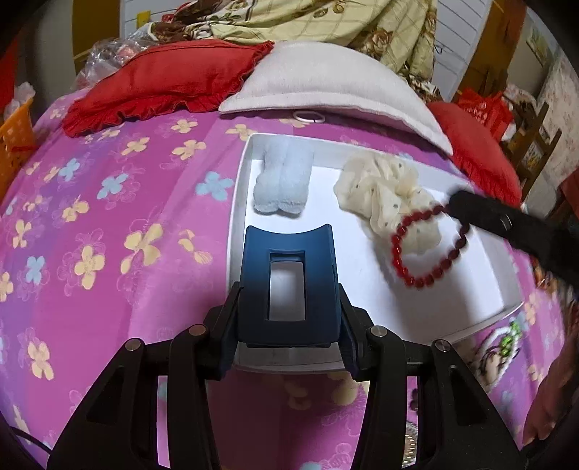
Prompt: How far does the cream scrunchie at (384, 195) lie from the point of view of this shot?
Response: Roughly 17.6 cm

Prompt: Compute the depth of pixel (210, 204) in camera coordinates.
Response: Roughly 18.7 cm

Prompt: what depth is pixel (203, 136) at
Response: Roughly 24.5 cm

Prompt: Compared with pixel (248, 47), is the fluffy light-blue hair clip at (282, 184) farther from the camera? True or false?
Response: False

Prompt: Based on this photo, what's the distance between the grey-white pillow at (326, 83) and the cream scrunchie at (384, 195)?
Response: Roughly 21.4 cm

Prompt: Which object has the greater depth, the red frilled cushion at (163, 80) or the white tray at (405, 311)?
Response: The red frilled cushion

